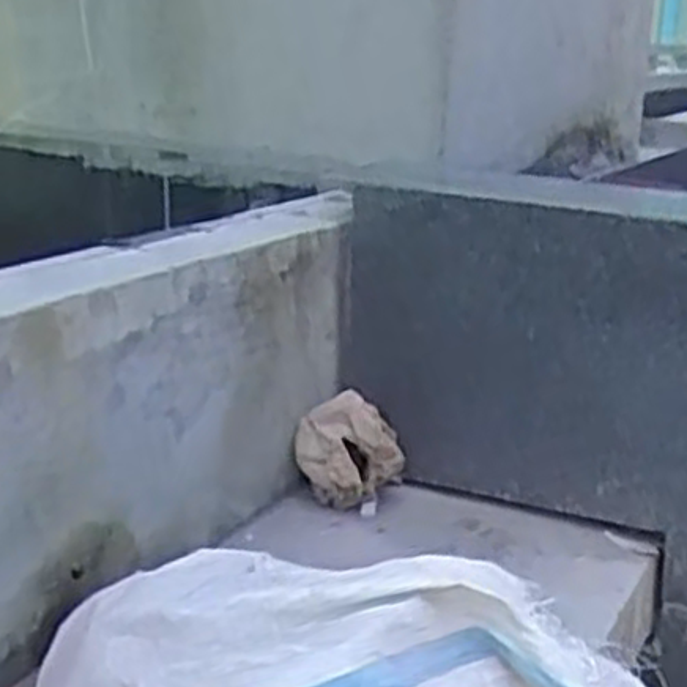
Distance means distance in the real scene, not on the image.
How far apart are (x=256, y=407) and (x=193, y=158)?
0.659 metres

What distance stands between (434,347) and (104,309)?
1.631 feet

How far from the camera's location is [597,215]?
4.384ft

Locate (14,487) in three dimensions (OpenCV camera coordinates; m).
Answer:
(-0.299, 0.133, 1.045)

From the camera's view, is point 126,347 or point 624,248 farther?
point 624,248

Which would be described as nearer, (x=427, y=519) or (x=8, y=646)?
(x=8, y=646)

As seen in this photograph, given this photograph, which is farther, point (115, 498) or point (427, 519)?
point (427, 519)

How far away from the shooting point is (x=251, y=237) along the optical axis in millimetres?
1421

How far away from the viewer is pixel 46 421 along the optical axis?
3.497 ft

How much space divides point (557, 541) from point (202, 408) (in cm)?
47.2

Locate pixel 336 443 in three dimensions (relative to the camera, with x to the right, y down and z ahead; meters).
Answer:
(-0.008, 0.128, 1.411)

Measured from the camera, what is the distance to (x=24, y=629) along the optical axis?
1053 mm

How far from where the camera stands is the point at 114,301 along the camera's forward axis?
43.81 inches

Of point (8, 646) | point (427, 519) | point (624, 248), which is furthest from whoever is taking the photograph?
point (427, 519)

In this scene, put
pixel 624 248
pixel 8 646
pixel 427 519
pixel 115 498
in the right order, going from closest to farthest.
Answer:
pixel 8 646 → pixel 115 498 → pixel 624 248 → pixel 427 519

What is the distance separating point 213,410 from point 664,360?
0.548 m

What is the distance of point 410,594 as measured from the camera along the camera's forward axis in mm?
950

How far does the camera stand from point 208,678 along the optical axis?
90.0cm

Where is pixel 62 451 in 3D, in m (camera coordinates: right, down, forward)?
(-0.269, 0.105, 1.096)

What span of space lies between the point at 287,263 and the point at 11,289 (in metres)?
0.423

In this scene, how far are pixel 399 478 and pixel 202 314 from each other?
0.401 meters

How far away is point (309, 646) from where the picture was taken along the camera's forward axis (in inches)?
35.96

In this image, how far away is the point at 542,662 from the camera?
0.946m
